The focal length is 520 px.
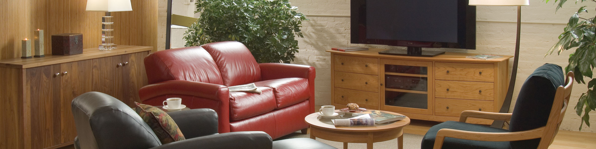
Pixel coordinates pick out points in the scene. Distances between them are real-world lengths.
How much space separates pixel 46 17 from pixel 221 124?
1.68 metres

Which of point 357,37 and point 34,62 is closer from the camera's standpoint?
point 34,62

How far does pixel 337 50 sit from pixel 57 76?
247 cm

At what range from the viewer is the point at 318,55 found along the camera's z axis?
5547mm

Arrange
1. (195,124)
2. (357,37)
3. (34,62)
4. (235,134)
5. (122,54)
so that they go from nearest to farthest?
(235,134), (195,124), (34,62), (122,54), (357,37)

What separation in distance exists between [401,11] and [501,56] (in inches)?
37.3

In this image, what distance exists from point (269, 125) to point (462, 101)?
1.75 metres

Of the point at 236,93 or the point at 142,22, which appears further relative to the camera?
the point at 142,22

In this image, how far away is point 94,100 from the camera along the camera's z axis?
200 cm

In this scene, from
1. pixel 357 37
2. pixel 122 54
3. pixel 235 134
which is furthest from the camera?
pixel 357 37

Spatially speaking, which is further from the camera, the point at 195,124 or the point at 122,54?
the point at 122,54

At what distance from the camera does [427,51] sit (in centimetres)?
491

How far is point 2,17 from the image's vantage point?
3418 mm

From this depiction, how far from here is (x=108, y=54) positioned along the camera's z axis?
3.97 meters

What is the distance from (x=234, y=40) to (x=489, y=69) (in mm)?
2299

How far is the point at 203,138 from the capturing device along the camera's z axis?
2018 mm

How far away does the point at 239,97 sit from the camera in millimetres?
3516

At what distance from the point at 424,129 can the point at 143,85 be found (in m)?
2.46

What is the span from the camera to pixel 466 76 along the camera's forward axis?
4.37 meters

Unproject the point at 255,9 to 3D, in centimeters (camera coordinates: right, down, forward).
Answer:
(-40, -62, 494)

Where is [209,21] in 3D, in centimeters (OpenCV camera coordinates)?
(-85, -51, 499)

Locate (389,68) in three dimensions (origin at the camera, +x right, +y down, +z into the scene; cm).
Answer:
(84, -6, 475)

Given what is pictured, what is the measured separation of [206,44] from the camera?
4273 millimetres
